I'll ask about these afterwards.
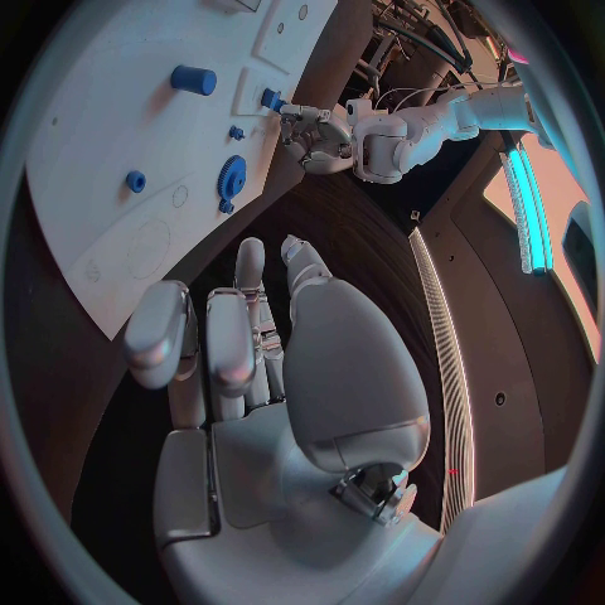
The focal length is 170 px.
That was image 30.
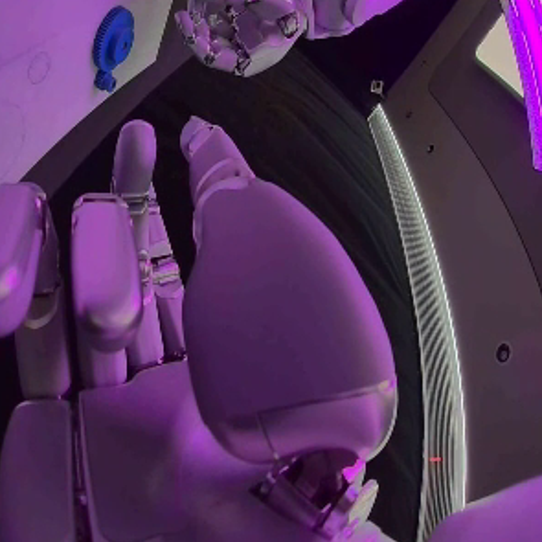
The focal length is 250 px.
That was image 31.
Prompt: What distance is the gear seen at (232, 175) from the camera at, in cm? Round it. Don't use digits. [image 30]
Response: Twenty-two centimetres.

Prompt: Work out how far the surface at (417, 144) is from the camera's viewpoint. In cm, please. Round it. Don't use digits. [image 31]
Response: One hundred ninety-three centimetres.

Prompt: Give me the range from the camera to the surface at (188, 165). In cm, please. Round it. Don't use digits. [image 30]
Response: Fifteen centimetres.

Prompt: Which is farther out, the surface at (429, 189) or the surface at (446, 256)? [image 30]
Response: The surface at (429, 189).

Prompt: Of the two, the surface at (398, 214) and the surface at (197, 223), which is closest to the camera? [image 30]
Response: The surface at (197, 223).

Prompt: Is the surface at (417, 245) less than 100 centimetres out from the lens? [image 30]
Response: Nope.

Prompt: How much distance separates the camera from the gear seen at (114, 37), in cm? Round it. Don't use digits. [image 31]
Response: Sixteen centimetres.

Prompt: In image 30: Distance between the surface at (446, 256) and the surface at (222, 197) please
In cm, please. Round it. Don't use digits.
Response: Two hundred thirty-six centimetres.

